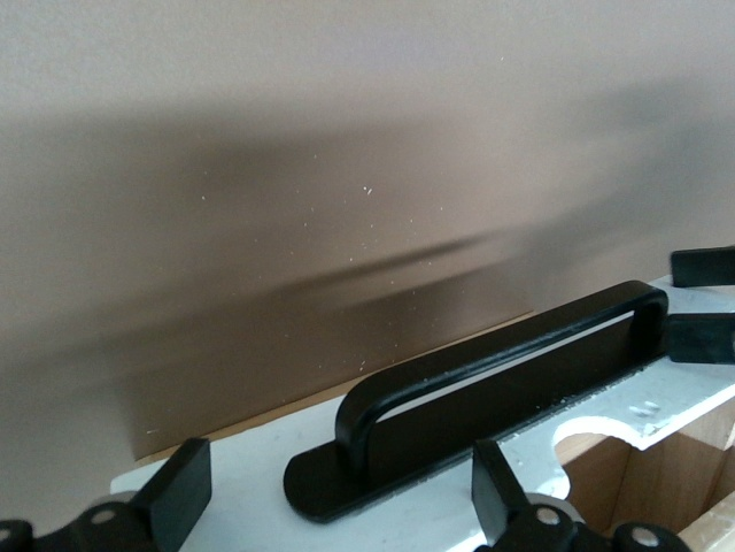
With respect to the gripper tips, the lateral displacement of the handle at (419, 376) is 3cm to the right.
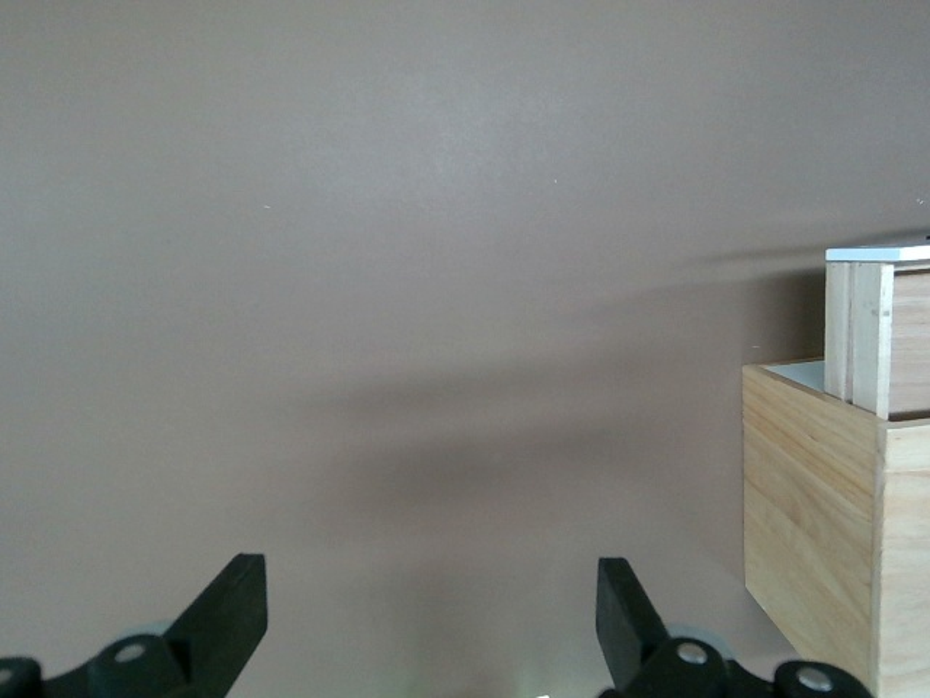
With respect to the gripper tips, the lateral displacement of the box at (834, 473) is 29cm to the right.
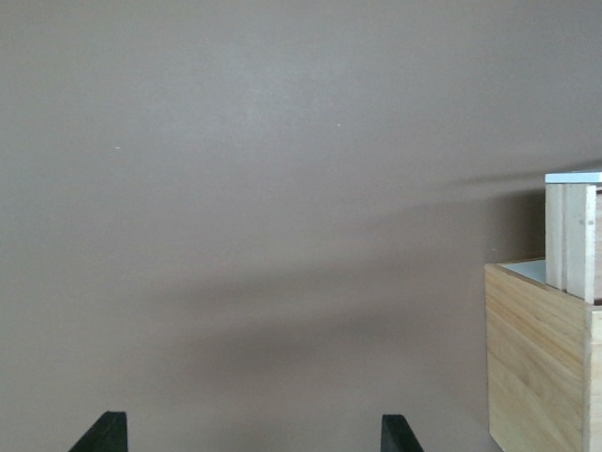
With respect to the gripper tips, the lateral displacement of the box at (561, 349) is 29cm to the right.
